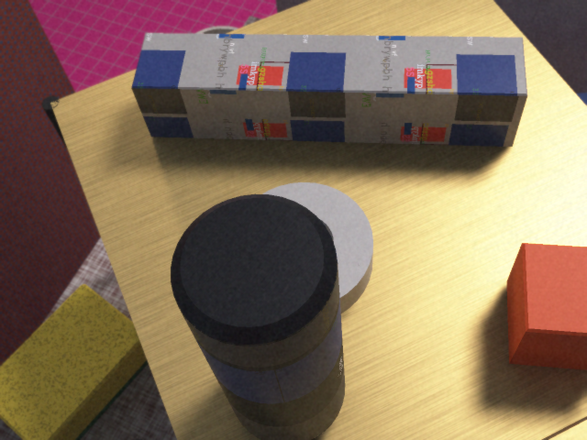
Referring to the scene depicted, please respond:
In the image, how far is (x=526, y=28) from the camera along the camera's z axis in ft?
2.321

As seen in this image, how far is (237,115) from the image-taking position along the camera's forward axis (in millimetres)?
402

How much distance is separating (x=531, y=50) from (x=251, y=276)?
11.20 inches

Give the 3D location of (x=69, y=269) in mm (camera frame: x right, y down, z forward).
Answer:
(-383, 84, 1267)

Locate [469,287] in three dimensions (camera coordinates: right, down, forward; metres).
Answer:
(0.086, 0.033, 0.365)

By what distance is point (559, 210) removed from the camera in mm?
382

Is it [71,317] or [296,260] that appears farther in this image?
[71,317]

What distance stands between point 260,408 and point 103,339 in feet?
0.990

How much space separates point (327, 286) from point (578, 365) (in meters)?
0.166

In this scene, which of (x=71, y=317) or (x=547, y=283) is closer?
(x=547, y=283)

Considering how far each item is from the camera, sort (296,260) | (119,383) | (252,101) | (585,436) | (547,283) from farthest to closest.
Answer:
(119,383) > (585,436) > (252,101) > (547,283) > (296,260)

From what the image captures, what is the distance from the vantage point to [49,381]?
0.539 metres

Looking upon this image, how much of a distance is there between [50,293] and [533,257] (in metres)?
1.055

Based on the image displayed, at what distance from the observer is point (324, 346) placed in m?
0.249

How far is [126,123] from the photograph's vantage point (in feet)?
1.423

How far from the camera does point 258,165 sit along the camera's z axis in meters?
0.411

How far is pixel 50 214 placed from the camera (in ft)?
3.817
